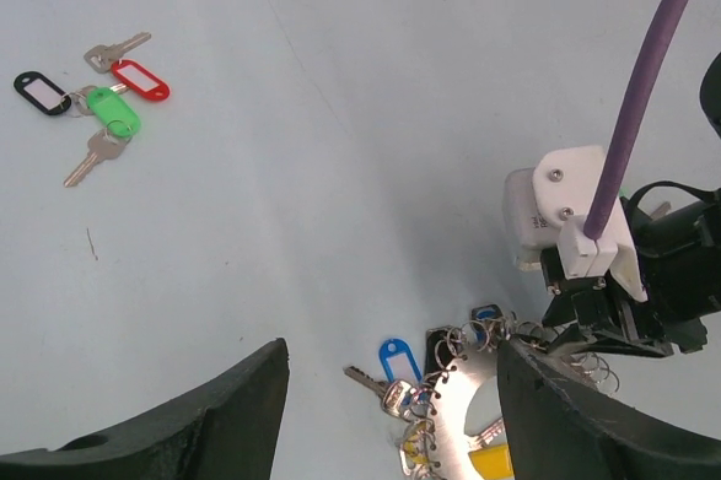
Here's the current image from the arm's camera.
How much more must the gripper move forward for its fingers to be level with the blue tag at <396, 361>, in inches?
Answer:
3.9 in
